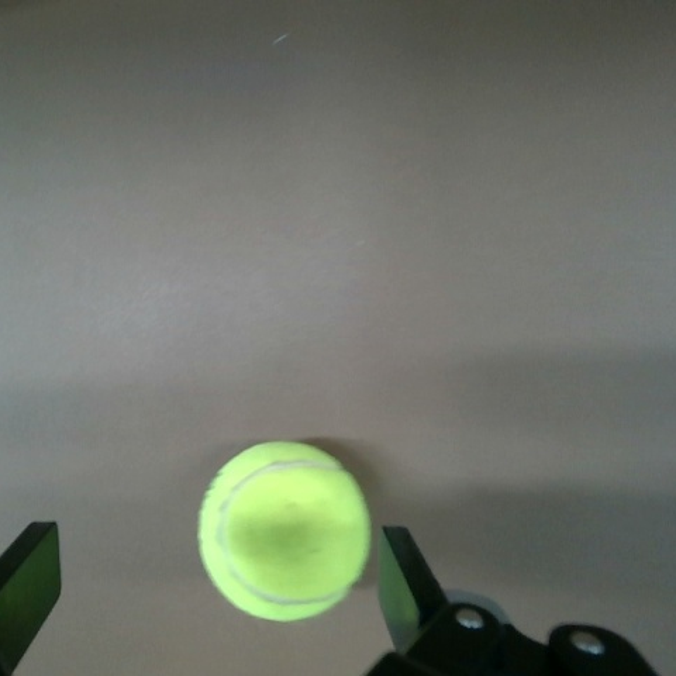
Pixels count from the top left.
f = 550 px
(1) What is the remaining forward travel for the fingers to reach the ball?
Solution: About 40 millimeters
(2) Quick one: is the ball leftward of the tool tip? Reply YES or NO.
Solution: NO
